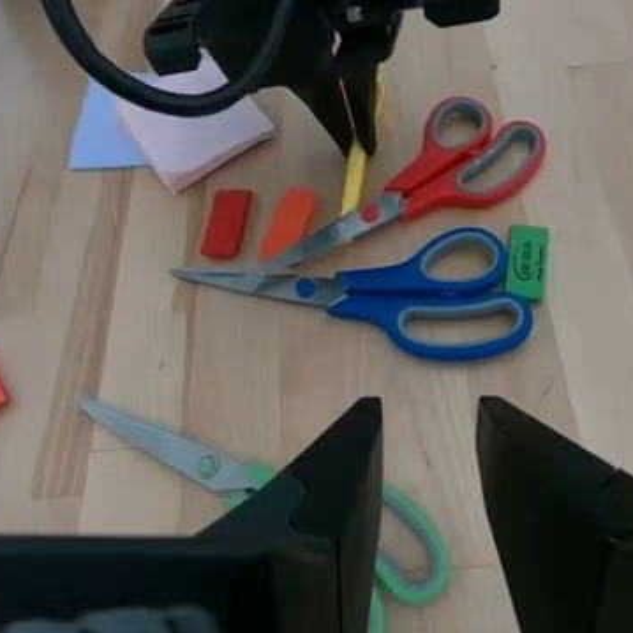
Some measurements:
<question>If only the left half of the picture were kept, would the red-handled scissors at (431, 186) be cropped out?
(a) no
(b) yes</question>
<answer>b</answer>
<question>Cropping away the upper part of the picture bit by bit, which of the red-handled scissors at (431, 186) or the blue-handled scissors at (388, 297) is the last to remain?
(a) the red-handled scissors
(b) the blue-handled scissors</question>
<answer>b</answer>
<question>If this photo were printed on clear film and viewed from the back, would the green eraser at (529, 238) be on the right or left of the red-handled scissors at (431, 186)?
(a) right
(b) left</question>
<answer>b</answer>
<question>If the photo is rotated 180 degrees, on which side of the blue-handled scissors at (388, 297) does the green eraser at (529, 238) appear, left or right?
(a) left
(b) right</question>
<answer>a</answer>
